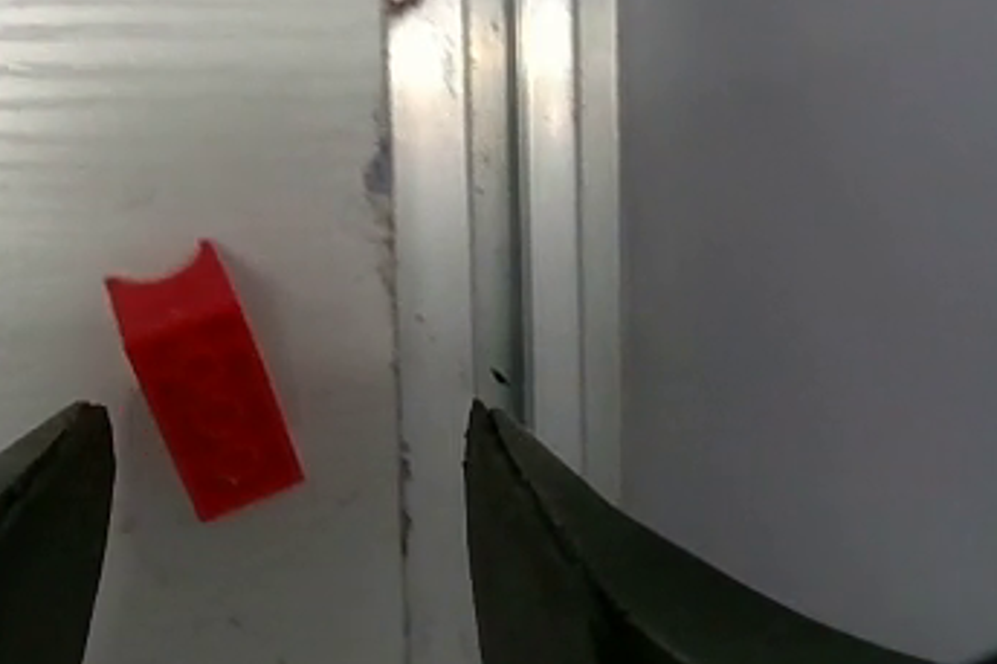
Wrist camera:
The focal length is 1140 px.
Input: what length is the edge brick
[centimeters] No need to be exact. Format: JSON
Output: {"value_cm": 4}
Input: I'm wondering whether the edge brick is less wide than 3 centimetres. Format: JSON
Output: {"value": true}
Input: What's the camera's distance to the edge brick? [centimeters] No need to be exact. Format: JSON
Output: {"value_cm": 16}
